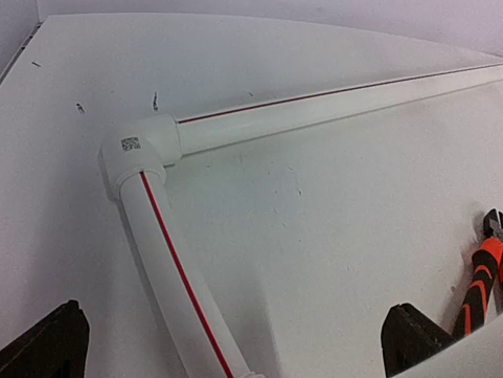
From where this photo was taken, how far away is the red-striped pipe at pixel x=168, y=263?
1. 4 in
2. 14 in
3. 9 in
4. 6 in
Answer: 4
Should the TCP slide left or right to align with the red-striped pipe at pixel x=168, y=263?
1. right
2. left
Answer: 2
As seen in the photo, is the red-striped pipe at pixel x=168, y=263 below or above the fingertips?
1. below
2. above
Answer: 2
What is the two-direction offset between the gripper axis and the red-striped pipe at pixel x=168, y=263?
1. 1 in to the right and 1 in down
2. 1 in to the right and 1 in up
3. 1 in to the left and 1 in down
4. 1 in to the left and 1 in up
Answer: 3
